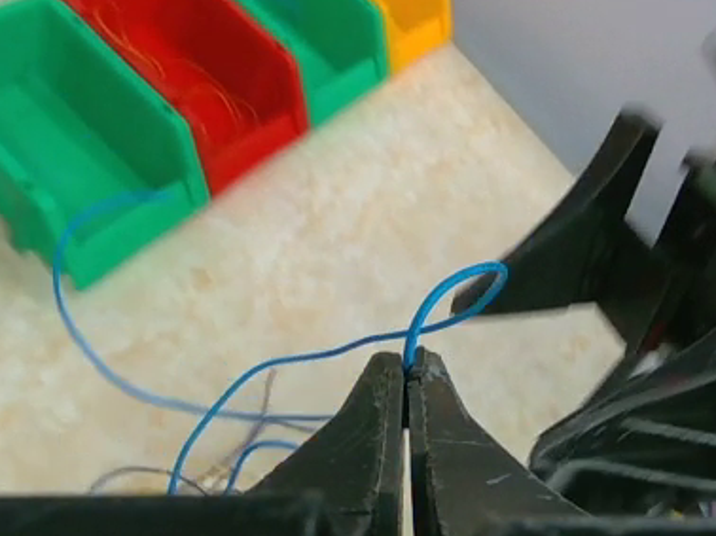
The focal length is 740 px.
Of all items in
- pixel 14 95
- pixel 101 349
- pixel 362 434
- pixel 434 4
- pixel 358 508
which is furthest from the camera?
pixel 434 4

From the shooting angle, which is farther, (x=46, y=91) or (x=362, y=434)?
(x=46, y=91)

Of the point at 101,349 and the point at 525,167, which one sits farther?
the point at 525,167

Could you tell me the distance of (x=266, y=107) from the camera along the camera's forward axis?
0.631 metres

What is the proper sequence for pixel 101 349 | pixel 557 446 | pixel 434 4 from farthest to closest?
pixel 434 4 > pixel 101 349 > pixel 557 446

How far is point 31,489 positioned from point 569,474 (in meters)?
0.327

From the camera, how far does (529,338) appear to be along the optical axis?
2.170ft

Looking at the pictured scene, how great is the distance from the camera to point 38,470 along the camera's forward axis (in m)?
0.452

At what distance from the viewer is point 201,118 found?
623 millimetres

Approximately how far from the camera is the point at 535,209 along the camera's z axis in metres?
0.748

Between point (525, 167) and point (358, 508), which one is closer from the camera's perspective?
point (358, 508)

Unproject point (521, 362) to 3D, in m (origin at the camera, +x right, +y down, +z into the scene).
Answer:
(0.145, 0.083, 0.644)

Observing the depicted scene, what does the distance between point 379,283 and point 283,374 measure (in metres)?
0.124

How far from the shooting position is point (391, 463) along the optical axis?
0.091 meters

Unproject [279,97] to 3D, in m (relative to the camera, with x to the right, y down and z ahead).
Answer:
(-0.064, -0.141, 0.617)

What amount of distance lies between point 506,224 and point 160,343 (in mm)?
360

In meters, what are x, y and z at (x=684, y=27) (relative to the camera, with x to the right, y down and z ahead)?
(0.326, -0.240, 0.718)

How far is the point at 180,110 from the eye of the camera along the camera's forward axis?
52.6cm

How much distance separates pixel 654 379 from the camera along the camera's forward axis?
0.841ft

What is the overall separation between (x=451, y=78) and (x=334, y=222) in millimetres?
262

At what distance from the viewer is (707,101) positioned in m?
0.735

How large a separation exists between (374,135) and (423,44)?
12.1 cm

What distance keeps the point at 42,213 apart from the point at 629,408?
35.7 centimetres
